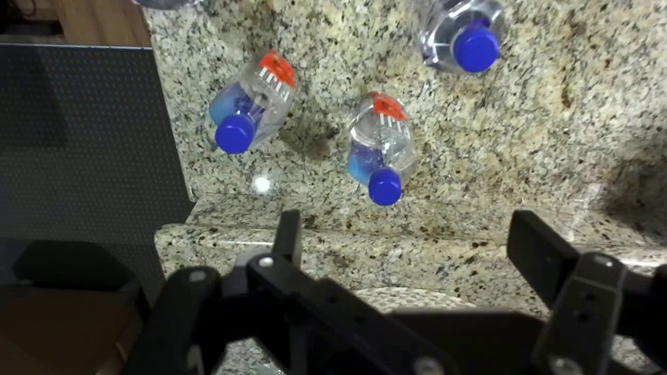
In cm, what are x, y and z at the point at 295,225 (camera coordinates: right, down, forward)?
(-1.5, 1.5, 14.8)

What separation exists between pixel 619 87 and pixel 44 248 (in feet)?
7.597

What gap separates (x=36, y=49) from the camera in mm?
1358

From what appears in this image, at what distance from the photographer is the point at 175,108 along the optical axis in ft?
1.689

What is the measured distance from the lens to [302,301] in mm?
92

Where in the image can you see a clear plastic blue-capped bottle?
[383, 148]

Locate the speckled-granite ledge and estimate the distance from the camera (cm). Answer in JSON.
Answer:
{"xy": [364, 257], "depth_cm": 48.7}

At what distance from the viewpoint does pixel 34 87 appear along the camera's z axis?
1.437 meters

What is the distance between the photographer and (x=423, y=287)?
50.8 cm

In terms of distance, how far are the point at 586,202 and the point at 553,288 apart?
519mm

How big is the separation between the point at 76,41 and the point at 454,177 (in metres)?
1.409

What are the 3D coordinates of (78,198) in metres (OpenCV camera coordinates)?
(-1.131, 0.050, 1.719)

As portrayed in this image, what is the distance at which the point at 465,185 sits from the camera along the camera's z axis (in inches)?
21.85

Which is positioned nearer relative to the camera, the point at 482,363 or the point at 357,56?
the point at 482,363

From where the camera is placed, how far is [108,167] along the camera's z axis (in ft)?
5.287

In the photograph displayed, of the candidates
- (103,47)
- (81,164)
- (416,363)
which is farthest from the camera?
(81,164)

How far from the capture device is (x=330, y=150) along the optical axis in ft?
1.760

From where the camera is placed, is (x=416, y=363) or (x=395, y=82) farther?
(x=395, y=82)

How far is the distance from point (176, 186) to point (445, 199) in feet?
4.468
